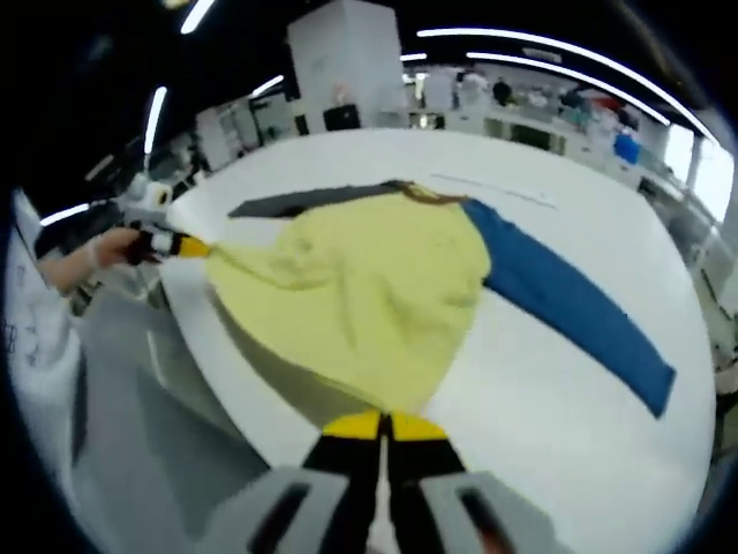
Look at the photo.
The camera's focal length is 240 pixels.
Question: Between pixel <446, 426> and pixel <569, 211>, how far is it (centimetres)? No need to be exact. Write numbers in words.
Answer: forty-seven centimetres

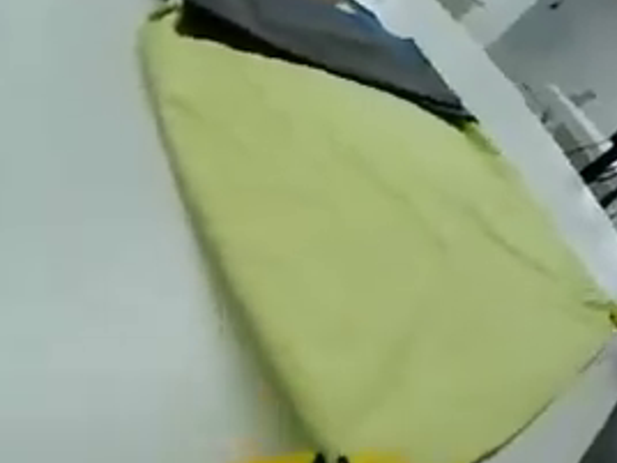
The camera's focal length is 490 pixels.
Question: Between pixel <496, 173> and pixel <79, 224>, how far is it (centimetres)? No need to be exact. Write numbers in words.
Answer: thirty-eight centimetres

